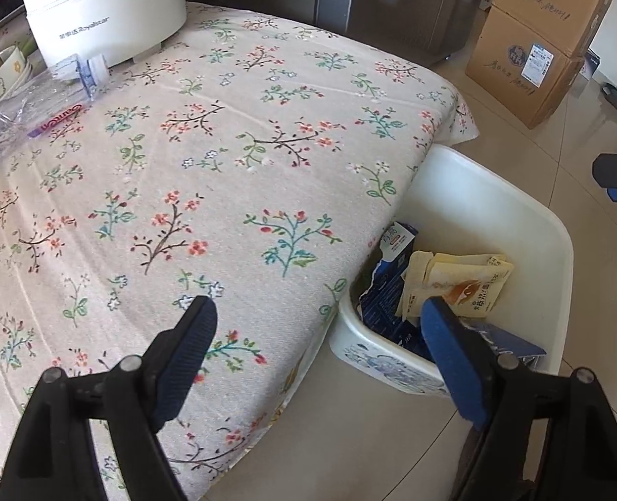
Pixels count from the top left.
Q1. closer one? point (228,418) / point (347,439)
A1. point (228,418)

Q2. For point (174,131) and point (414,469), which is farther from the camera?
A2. point (414,469)

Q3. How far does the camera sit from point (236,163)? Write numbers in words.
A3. twenty centimetres

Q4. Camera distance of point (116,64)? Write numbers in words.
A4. twenty-five centimetres

